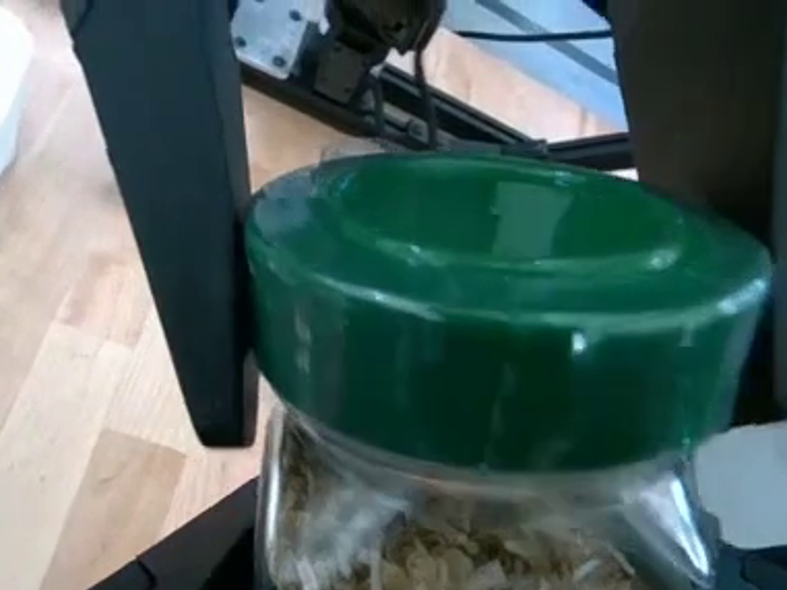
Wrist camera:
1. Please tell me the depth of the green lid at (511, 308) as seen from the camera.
From where the picture was taken, the green lid at (511, 308) is about 48mm away.
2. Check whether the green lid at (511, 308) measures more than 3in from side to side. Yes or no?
no
